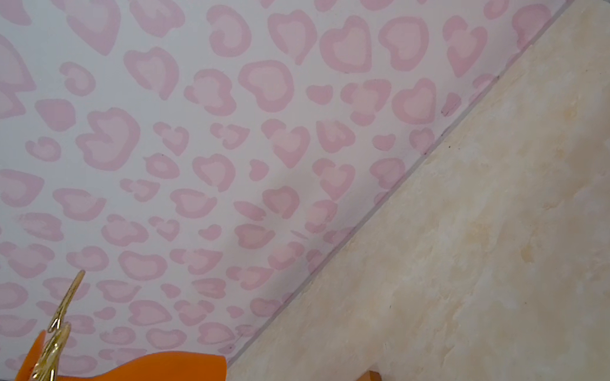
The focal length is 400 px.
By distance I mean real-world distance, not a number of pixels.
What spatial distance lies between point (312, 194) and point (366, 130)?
14.3 centimetres

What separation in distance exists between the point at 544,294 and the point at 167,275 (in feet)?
2.102

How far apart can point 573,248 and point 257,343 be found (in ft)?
2.103

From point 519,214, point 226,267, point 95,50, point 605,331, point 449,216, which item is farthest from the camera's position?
point 226,267

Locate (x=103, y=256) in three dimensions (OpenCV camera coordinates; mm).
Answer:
(-315, 102, 751)

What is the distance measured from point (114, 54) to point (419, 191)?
0.428m

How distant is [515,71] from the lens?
0.496 meters

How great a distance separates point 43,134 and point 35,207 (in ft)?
0.410

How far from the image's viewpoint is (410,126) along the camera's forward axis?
605 millimetres

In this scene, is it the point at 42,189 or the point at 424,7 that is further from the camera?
the point at 42,189

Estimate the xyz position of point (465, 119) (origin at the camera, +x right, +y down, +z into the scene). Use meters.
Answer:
(0.239, -0.100, 0.548)

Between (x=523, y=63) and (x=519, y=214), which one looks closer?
(x=519, y=214)

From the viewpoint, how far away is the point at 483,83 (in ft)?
1.834

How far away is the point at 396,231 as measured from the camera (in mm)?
585

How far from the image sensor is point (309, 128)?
2.003 feet

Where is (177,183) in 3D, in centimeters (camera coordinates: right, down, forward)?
(-18.2, -0.9, 67.0)

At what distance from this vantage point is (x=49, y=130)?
24.46 inches

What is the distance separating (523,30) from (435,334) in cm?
41.5

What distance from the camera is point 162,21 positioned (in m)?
0.532

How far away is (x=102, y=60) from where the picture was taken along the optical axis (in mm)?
564

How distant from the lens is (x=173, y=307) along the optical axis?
83.3 cm

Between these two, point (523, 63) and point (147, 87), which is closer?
point (523, 63)

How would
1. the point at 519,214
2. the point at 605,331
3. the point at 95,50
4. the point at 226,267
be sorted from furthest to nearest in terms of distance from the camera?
the point at 226,267, the point at 95,50, the point at 519,214, the point at 605,331
